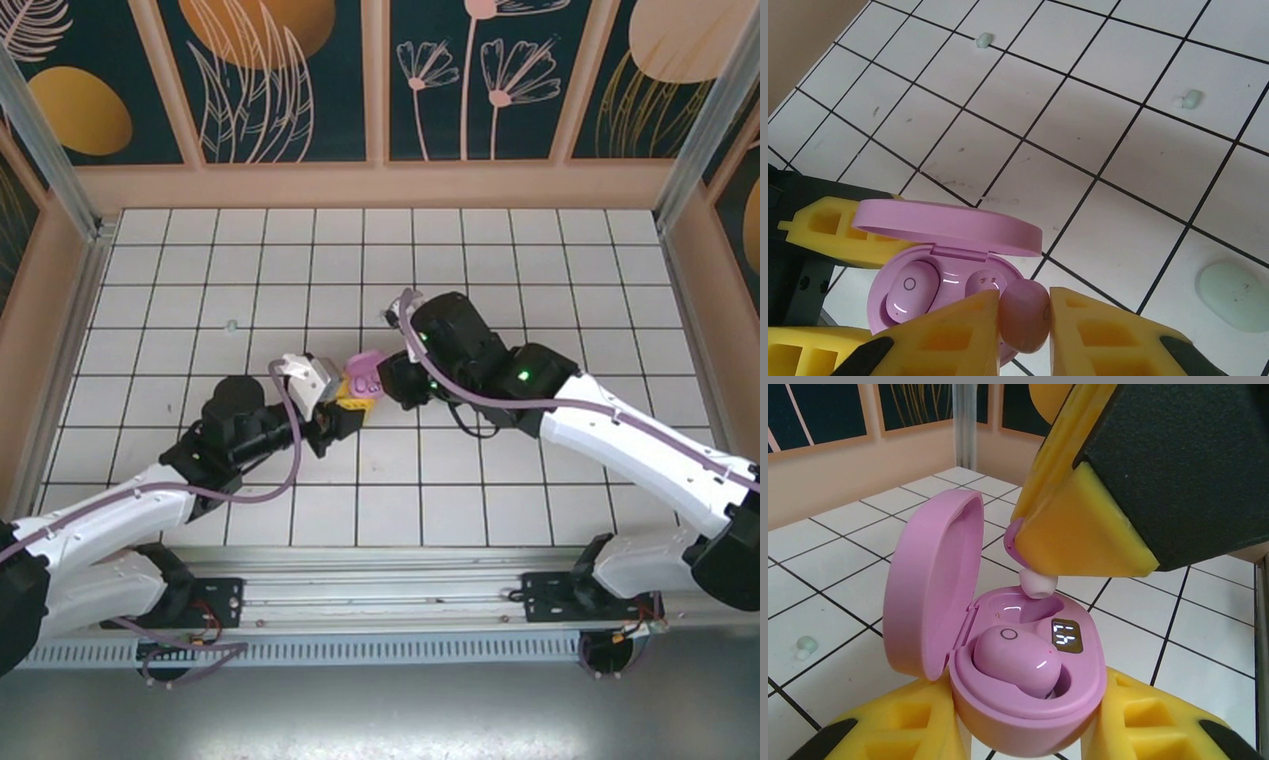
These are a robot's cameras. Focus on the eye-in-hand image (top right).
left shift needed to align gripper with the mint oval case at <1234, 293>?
nope
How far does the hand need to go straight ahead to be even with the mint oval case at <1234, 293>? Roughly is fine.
12cm
